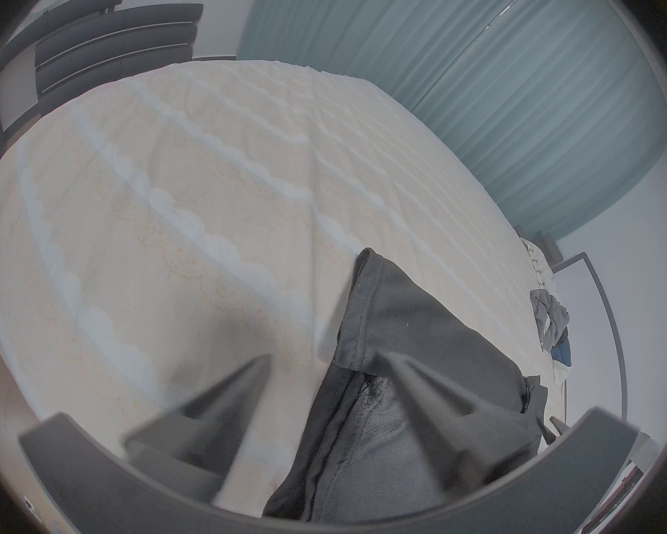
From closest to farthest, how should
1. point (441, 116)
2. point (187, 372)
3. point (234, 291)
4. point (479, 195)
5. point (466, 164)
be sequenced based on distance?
point (187, 372)
point (234, 291)
point (479, 195)
point (441, 116)
point (466, 164)

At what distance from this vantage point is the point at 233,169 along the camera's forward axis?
13.4cm

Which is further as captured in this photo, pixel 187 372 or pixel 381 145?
pixel 381 145

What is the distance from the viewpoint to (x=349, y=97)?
1.327 ft

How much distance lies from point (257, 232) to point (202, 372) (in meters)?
0.089

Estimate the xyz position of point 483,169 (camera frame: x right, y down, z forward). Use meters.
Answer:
(1.118, -0.710, 1.115)

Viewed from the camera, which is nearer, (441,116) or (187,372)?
(187,372)

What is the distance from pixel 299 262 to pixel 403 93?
1.558 meters

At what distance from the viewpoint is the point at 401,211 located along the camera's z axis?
0.749 feet

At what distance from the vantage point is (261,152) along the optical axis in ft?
0.517

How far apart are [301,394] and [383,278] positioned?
0.103m

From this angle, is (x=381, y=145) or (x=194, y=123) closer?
(x=194, y=123)

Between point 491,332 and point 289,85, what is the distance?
0.546 meters

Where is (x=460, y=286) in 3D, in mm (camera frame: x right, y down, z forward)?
(172, 27, 235)

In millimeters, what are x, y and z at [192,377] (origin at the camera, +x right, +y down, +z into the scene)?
(-67, 54, 72)

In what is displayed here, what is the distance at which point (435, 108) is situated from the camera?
98.5 cm

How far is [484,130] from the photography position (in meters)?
0.931

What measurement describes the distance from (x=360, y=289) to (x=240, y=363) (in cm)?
9.1

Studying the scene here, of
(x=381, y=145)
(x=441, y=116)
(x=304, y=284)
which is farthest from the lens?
(x=441, y=116)

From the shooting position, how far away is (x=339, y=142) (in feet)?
0.774

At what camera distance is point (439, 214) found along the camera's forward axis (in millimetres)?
296

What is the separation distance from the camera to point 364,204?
0.638 ft

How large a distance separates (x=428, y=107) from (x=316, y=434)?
1.634m
